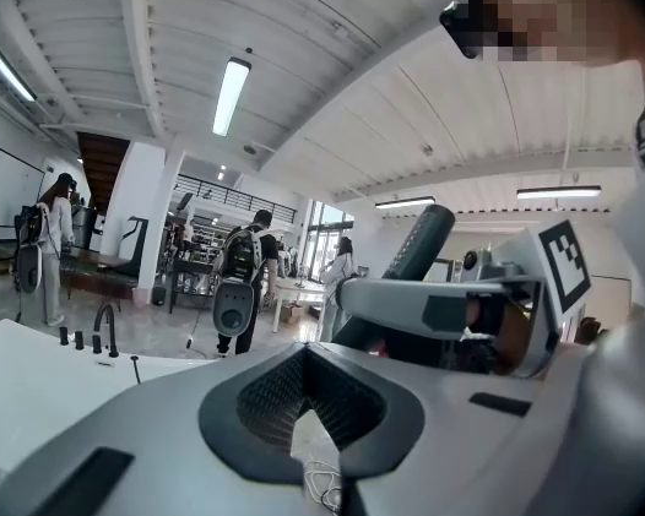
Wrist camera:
| point (314, 169)-point (301, 144) closer to camera | Point (301, 144). |
| point (251, 96) range from camera | 1.53 metres. |
| depth to point (280, 97) | 1.55 metres. |
| measured depth of point (190, 313) | 2.47 metres. |
| measured distance point (251, 96) to point (442, 269) | 4.88 metres. |
| nearer the camera, point (442, 269) or point (162, 124) | Point (162, 124). |
